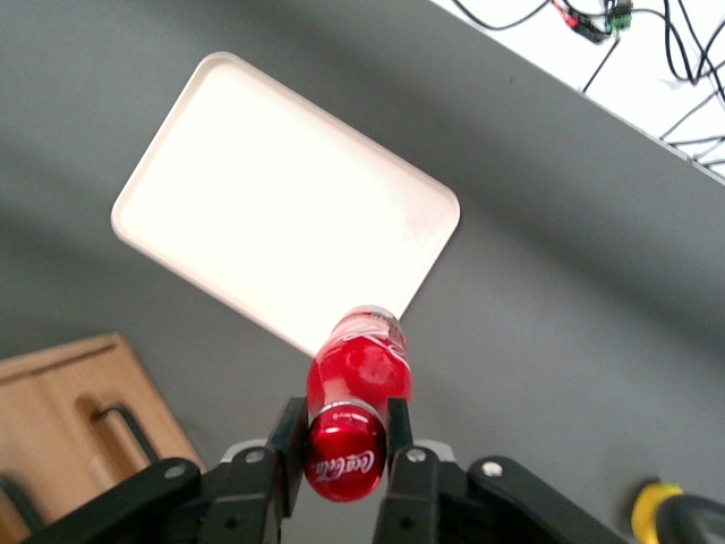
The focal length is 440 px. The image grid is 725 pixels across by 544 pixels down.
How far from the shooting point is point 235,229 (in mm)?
556

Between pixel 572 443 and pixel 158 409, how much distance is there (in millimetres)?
538

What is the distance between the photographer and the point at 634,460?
0.58 m

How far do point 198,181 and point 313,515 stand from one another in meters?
0.46

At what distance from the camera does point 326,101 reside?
553 millimetres

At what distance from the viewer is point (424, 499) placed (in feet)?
0.29

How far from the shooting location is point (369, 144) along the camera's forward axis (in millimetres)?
556

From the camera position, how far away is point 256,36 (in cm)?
54.9

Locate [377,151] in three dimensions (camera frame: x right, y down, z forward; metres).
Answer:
(0.013, -0.154, 0.556)

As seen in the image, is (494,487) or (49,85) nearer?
(494,487)

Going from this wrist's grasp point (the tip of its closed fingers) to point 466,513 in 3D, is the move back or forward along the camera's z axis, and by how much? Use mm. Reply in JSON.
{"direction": "back", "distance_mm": 59}

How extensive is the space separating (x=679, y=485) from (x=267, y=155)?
2.281 feet

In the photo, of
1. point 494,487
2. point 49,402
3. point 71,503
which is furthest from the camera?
point 49,402

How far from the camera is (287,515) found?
12.6 cm

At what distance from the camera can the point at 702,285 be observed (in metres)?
0.57

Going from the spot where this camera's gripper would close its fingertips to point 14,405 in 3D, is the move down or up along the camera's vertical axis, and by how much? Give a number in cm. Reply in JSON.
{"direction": "down", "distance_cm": 6.4}

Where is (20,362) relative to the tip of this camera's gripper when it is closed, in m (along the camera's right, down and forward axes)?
(-0.321, 0.032, 0.258)

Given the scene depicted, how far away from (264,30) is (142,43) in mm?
155

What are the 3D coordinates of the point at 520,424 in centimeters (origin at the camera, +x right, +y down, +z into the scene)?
(20.1, 20.0, 57.2)

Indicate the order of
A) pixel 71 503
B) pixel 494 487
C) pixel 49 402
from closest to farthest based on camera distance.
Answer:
pixel 494 487
pixel 71 503
pixel 49 402

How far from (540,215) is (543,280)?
8.4cm

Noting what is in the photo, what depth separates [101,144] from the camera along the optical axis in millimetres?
549

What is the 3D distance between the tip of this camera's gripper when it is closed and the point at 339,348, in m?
0.03

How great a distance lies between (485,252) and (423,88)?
0.22m

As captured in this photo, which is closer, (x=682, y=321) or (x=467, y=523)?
(x=467, y=523)

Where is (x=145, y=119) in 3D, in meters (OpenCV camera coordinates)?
(-0.282, -0.194, 0.549)

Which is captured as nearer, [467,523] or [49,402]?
[467,523]
